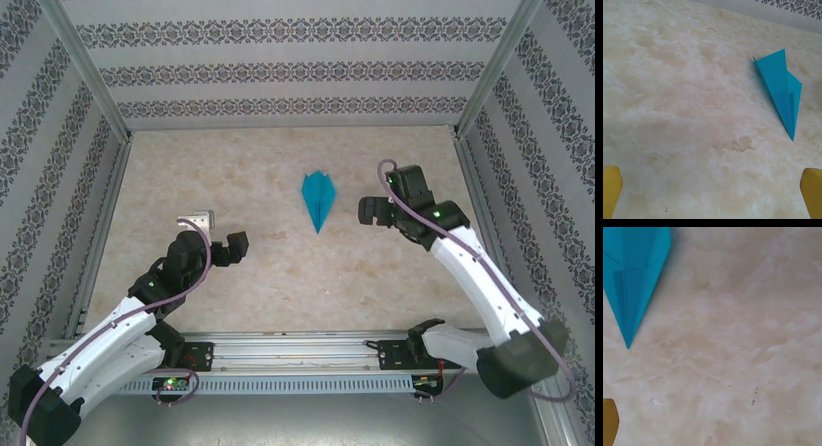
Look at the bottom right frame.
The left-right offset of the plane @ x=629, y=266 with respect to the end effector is 130 mm left.
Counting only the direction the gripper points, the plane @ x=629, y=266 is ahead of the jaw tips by 225 mm.
